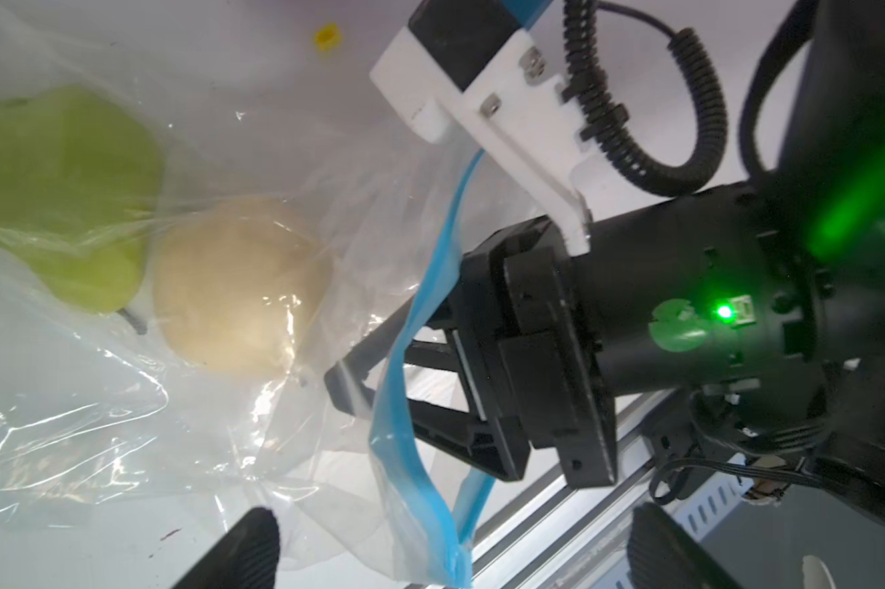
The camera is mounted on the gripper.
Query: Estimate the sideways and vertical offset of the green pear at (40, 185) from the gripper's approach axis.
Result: 15.3 centimetres left, 4.2 centimetres up
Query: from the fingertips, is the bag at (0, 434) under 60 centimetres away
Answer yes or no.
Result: Yes
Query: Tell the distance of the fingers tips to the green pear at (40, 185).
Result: 18.6 centimetres
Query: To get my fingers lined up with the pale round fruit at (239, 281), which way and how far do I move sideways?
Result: 9.6 centimetres left
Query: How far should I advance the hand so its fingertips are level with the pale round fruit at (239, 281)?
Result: 11.2 centimetres
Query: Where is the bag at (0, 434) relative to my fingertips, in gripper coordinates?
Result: 21.9 centimetres left, 7.2 centimetres down, 9.6 centimetres forward
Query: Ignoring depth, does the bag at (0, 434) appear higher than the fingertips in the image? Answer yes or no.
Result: Yes
